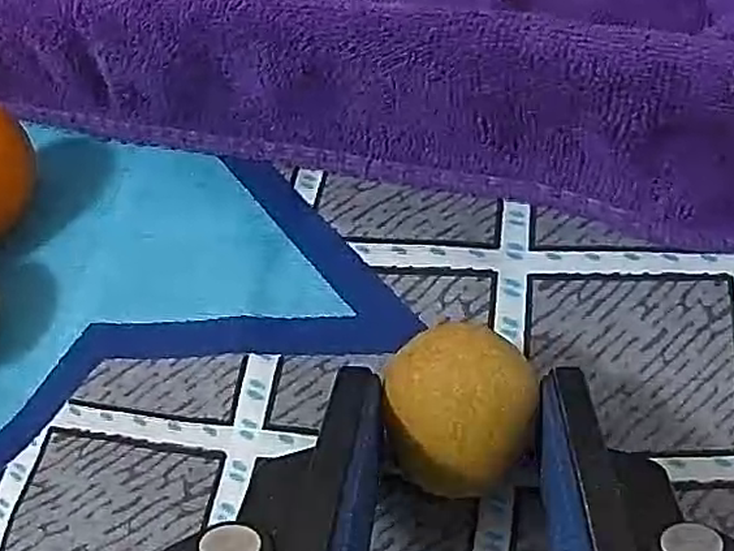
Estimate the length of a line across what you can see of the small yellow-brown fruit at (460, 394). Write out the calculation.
Physical size ≈ 2.6 cm
Edge pixels: (457, 322), (465, 498)
Size in pixels = √((465 - 457)² + (498 - 322)²) = 176 px
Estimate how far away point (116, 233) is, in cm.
15.7
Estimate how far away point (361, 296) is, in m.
0.143
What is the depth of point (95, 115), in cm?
16.9
